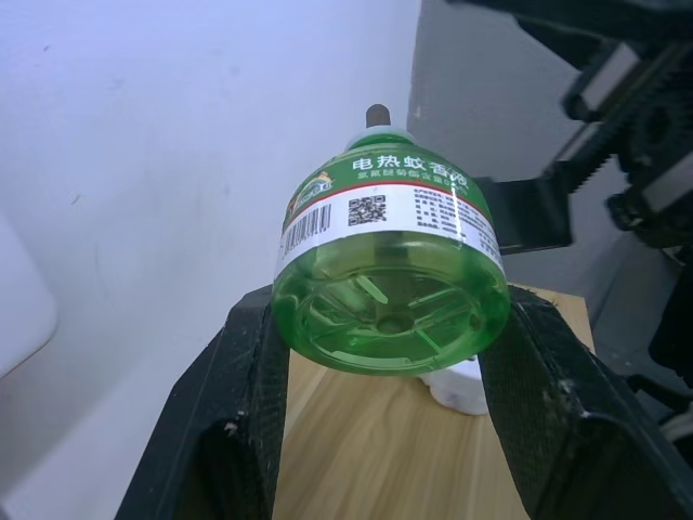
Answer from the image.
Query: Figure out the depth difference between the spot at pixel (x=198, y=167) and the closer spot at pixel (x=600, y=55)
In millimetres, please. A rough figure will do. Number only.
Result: 134
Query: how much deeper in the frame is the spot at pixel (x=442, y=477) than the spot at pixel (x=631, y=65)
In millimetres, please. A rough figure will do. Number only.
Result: 188
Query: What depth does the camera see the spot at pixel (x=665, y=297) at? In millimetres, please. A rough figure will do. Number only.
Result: 818
